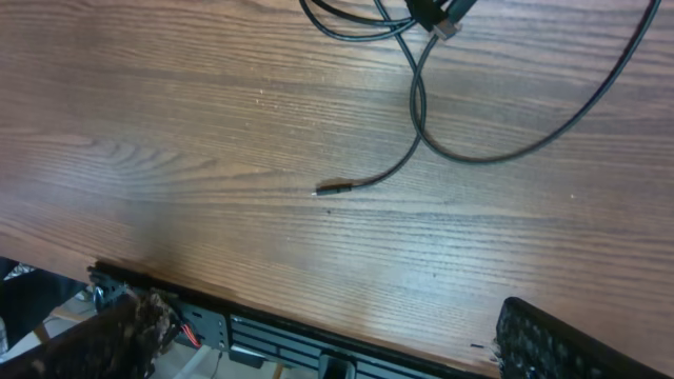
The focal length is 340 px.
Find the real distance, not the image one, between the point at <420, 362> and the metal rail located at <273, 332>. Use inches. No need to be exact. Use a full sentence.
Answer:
The straight-line distance between the point at <420, 362> and the metal rail located at <273, 332> is 7 inches.
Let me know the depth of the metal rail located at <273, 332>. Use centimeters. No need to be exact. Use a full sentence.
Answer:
In this image, the depth of the metal rail located at <273, 332> is roughly 43 centimeters.
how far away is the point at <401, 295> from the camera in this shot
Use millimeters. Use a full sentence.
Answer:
In camera coordinates, the point at <401, 295> has a depth of 369 millimeters.
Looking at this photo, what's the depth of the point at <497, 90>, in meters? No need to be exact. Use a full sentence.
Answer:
Seen from the camera, the point at <497, 90> lies at a depth of 0.26 meters.
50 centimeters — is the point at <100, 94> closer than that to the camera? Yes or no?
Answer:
yes
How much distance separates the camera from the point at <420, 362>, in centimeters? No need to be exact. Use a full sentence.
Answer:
Looking through the camera, the point at <420, 362> is about 39 centimeters away.
